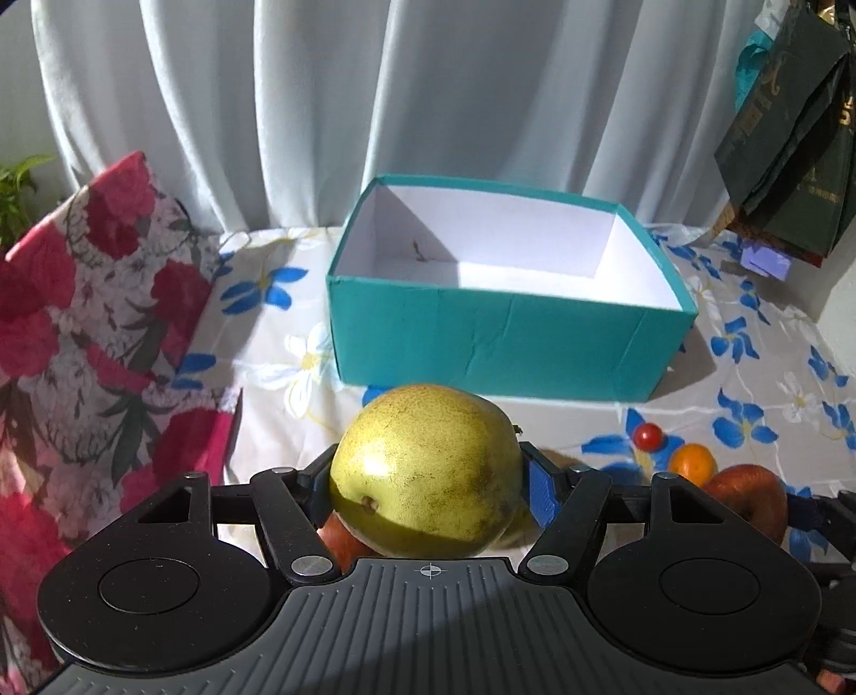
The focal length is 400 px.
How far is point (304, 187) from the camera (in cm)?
47.5
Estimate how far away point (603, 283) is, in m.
0.458
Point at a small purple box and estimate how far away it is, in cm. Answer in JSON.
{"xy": [765, 260], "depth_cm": 42.5}
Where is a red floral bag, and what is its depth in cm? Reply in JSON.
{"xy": [97, 332], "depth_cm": 26.0}
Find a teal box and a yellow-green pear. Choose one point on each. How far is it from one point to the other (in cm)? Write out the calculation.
Teal box: pixel (482, 342), depth ≈ 29.3 cm
Yellow-green pear: pixel (428, 471), depth ≈ 10.4 cm
Gap in the image plane ≈ 5.6 cm
Depth gap = 29.3 - 10.4 = 18.9 cm
Straight-line distance = sqrt(gap in the image plane^2 + depth gap^2) = sqrt(5.6^2 + 18.9^2) = 19.7 cm
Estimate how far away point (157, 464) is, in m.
0.263
